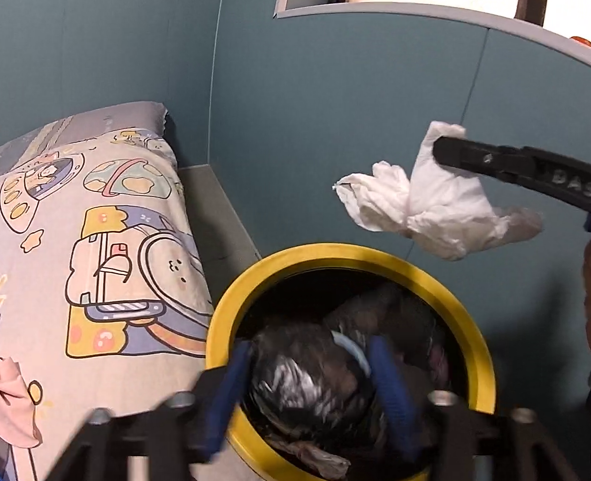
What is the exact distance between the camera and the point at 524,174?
9.7cm

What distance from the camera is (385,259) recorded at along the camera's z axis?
324 mm

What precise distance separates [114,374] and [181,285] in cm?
13.9

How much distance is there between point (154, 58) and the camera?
116.0 centimetres

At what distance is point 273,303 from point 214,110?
4.758 feet

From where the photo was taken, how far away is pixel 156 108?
117.6 centimetres

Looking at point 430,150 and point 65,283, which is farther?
point 65,283

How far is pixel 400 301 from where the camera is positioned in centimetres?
31.5

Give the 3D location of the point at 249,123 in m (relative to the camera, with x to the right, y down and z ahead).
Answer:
(-0.172, -0.428, 0.990)

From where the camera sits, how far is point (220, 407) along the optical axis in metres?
0.074

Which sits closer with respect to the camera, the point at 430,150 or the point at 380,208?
the point at 430,150

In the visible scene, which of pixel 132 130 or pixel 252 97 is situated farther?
pixel 252 97

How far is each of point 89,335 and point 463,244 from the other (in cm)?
31.0

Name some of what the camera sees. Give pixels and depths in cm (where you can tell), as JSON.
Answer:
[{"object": "cartoon bedspread", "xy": [122, 258], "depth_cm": 29.3}, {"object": "yellow-rimmed bin", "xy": [474, 328], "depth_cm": 25.4}, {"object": "crumpled dark bag", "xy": [310, 375]}, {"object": "white tissue", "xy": [432, 206], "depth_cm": 15.9}]

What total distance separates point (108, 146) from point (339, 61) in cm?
53.9

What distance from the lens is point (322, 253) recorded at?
0.315m

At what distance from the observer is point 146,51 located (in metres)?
1.112

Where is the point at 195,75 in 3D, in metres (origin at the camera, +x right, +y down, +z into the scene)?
(-0.552, -0.909, 1.330)
